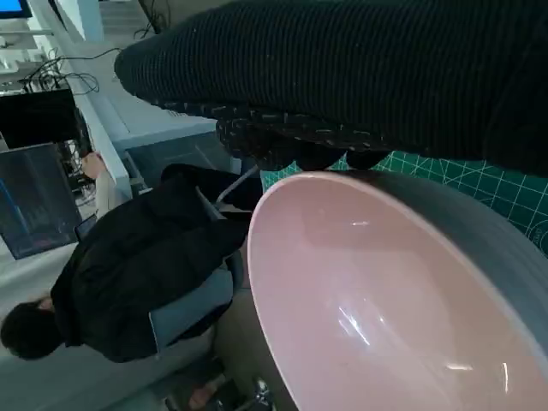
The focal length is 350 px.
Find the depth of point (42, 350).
About 110.8 cm
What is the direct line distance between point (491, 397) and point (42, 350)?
About 133.9 cm
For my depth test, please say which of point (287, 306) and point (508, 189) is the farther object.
Point (508, 189)
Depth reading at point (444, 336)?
About 15.9 cm
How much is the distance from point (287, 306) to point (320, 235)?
About 4.7 cm
